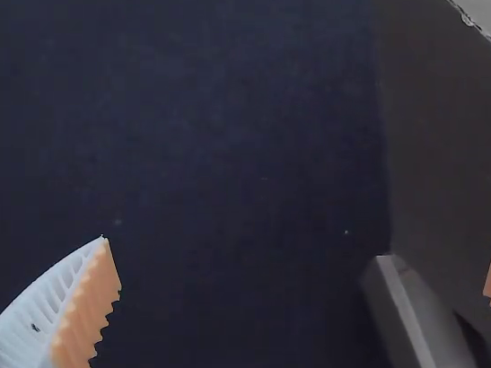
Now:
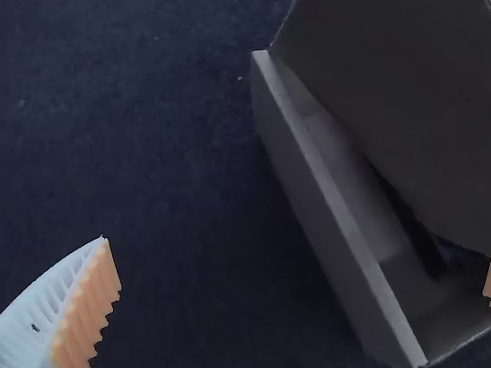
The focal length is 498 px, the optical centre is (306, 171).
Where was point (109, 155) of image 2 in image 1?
[213, 292]
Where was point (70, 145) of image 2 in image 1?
[172, 276]
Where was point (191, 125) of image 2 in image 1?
[296, 273]
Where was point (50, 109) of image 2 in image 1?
[150, 234]
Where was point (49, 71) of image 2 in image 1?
[148, 192]
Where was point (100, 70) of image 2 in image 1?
[203, 202]
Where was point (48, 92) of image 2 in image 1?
[146, 216]
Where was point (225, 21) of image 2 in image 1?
[333, 165]
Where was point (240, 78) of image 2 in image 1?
[345, 230]
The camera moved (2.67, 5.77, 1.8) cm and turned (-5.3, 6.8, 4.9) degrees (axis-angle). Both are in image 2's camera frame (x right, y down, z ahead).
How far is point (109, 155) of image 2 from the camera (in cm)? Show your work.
In image 1: (213, 292)
Lens distortion: too large to triangulate
Depth ≈ 24.9 cm
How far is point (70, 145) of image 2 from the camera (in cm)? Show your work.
In image 1: (172, 276)
Lens distortion: too large to triangulate
Depth ≈ 24.9 cm
